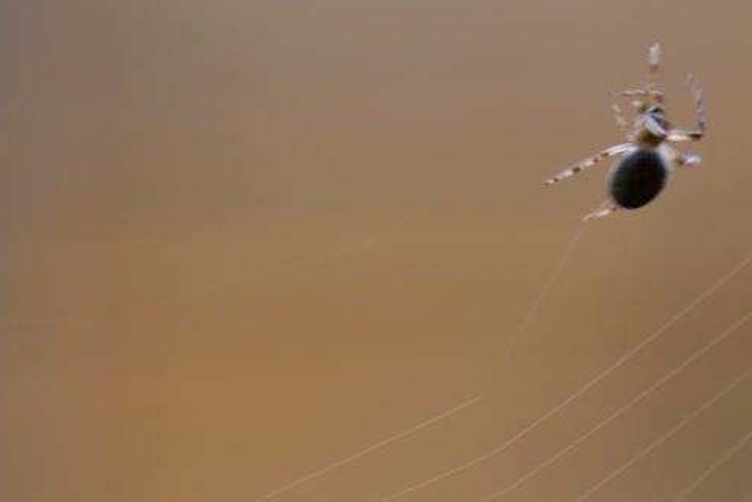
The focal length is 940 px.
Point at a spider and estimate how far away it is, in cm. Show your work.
Location: (642, 146)
Opposite edges: (600, 216), (689, 73)
Apparent span = sqrt((689 - 600)**2 + (216 - 73)**2) = 168 px
Physical span ~ 1.4 cm
Distance = focal length * physical span / apparent span = 940 * 1.4 / 168 = 7.8 cm
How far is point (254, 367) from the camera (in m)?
0.105
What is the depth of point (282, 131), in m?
0.103
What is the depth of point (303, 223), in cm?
10.3
